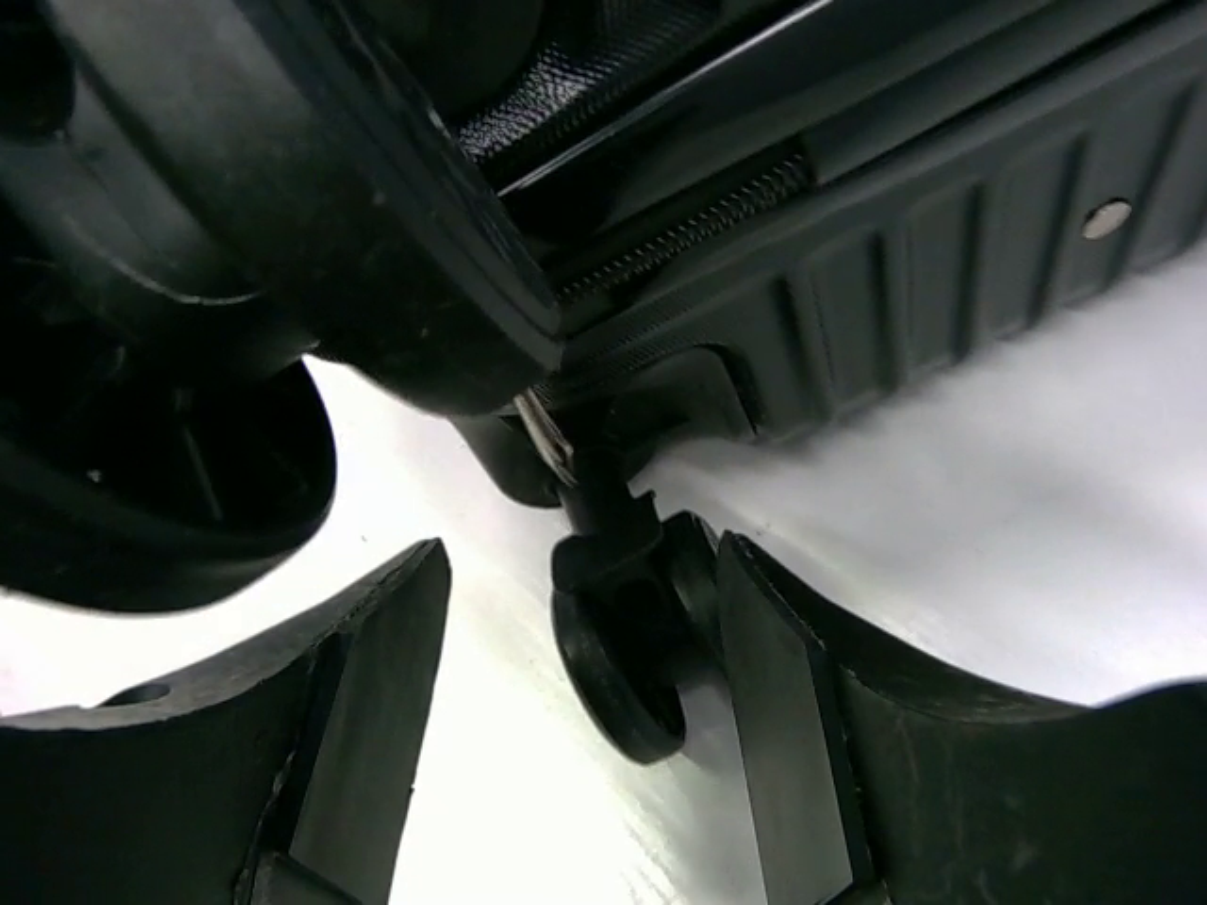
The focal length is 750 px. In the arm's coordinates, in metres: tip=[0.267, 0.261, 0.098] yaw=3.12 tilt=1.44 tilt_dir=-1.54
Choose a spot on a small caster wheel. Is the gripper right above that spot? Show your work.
Small caster wheel: at (632, 651)
Spot straight below the gripper: (648, 617)
Error right in the image: about -0.005 m
Error up in the image: about -0.007 m
Image right, in the arm's axes = (cos(yaw), sin(yaw)) = (cos(3.12), sin(3.12)) = (-1.000, 0.022)
Image up, in the arm's axes = (-sin(yaw), cos(yaw)) = (-0.022, -1.000)
Move = error right * image right + error up * image up = -0.005 * (-1.000, 0.022) + (-0.007) * (-0.022, -1.000) = (0.005, 0.007) m
Goal = tip + move = (0.267, 0.261) + (0.005, 0.007) = (0.272, 0.268) m
Distance to move = sqrt(0.005^2 + 0.007^2) = 0.009 m
Lined up (within 0.02 m)? 0.009 < 0.02, so yes
